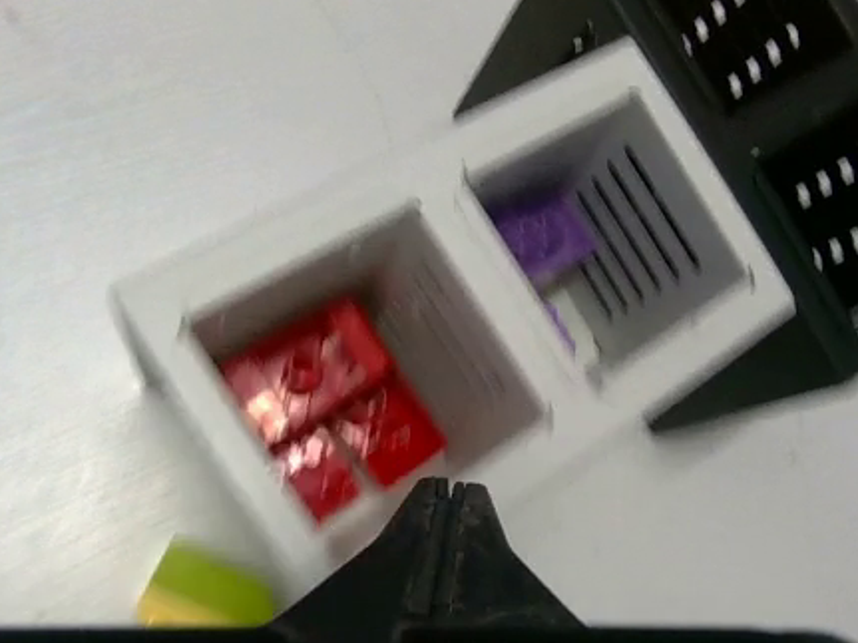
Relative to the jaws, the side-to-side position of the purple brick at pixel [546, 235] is 0.03 meters right.
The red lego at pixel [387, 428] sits 0.15 meters from the gripper's fingertips.
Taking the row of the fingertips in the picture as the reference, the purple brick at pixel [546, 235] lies above it.
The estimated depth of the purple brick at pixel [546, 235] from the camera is 0.31 meters.
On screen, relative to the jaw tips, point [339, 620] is lower.
